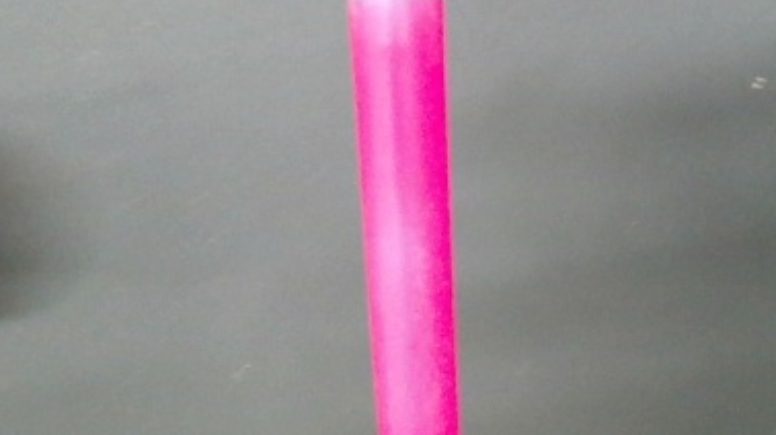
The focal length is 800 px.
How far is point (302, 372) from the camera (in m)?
0.386
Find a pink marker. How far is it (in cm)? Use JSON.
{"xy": [397, 9], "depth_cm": 12.2}
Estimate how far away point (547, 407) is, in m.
0.397
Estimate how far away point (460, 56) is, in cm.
34.4
